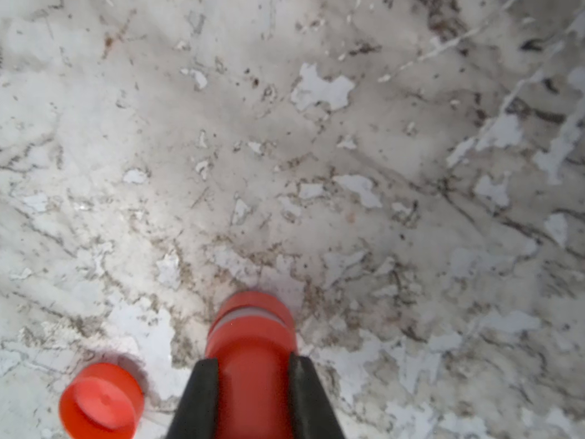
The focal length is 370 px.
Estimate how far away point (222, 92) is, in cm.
10.3
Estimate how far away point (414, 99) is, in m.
0.098
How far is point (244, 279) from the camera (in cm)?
11.4
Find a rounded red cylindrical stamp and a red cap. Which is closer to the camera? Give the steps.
Rounded red cylindrical stamp: pixel (267, 326), depth ≈ 9.7 cm
Red cap: pixel (101, 402), depth ≈ 12.6 cm
Depths: 9.7 < 12.6
Answer: rounded red cylindrical stamp
